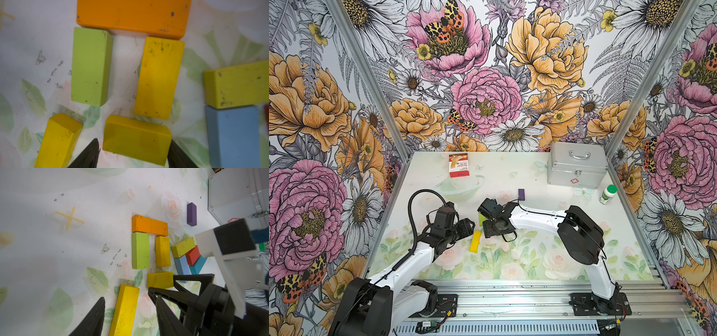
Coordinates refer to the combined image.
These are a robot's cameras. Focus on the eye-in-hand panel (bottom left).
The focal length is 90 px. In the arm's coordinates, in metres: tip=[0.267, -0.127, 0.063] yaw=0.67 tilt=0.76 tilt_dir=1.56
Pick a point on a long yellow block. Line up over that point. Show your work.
Long yellow block: at (125, 313)
Spot straight below the gripper: (111, 288)
Error right in the image ~ 0.017 m
Error up in the image ~ -0.034 m
Image right, in the arm's axes = (cos(yaw), sin(yaw)) = (cos(0.67), sin(0.67)) = (0.784, 0.621)
Image up, in the arm's axes = (-sin(yaw), cos(yaw)) = (-0.621, 0.784)
Move = error right * image right + error up * image up = 0.017 * (0.784, 0.621) + (-0.034) * (-0.621, 0.784) = (0.034, -0.016) m
Target = tip + move = (0.267, -0.127) + (0.034, -0.016) = (0.301, -0.143) m
Length of the move = sqrt(0.034**2 + (-0.016)**2) = 0.038 m
Lined up already (within 0.02 m)? 0.038 >= 0.02, so no
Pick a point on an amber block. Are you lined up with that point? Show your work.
Amber block: at (162, 252)
Spot straight below the gripper: (111, 288)
Error right in the image ~ 0.103 m
Error up in the image ~ 0.055 m
Image right, in the arm's axes = (cos(yaw), sin(yaw)) = (cos(0.67), sin(0.67)) = (0.784, 0.621)
Image up, in the arm's axes = (-sin(yaw), cos(yaw)) = (-0.621, 0.784)
Move = error right * image right + error up * image up = 0.103 * (0.784, 0.621) + 0.055 * (-0.621, 0.784) = (0.047, 0.107) m
Target = tip + move = (0.267, -0.127) + (0.047, 0.107) = (0.314, -0.020) m
Length of the move = sqrt(0.047**2 + 0.107**2) = 0.117 m
Lined up (within 0.02 m)? 0.117 >= 0.02, so no
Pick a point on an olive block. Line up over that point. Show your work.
Olive block: at (182, 247)
Spot straight below the gripper: (111, 288)
Error right in the image ~ 0.177 m
Error up in the image ~ 0.069 m
Image right, in the arm's axes = (cos(yaw), sin(yaw)) = (cos(0.67), sin(0.67)) = (0.784, 0.621)
Image up, in the arm's axes = (-sin(yaw), cos(yaw)) = (-0.621, 0.784)
Move = error right * image right + error up * image up = 0.177 * (0.784, 0.621) + 0.069 * (-0.621, 0.784) = (0.096, 0.164) m
Target = tip + move = (0.267, -0.127) + (0.096, 0.164) = (0.363, 0.037) m
Length of the move = sqrt(0.096**2 + 0.164**2) = 0.190 m
Lined up already (within 0.02 m)? 0.190 >= 0.02, so no
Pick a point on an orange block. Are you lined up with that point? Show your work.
Orange block: at (149, 225)
Spot straight below the gripper: (111, 288)
Error right in the image ~ 0.069 m
Error up in the image ~ 0.102 m
Image right, in the arm's axes = (cos(yaw), sin(yaw)) = (cos(0.67), sin(0.67)) = (0.784, 0.621)
Image up, in the arm's axes = (-sin(yaw), cos(yaw)) = (-0.621, 0.784)
Move = error right * image right + error up * image up = 0.069 * (0.784, 0.621) + 0.102 * (-0.621, 0.784) = (-0.009, 0.123) m
Target = tip + move = (0.267, -0.127) + (-0.009, 0.123) = (0.258, -0.004) m
Length of the move = sqrt((-0.009)**2 + 0.123**2) = 0.123 m
Lined up (within 0.02 m)? 0.123 >= 0.02, so no
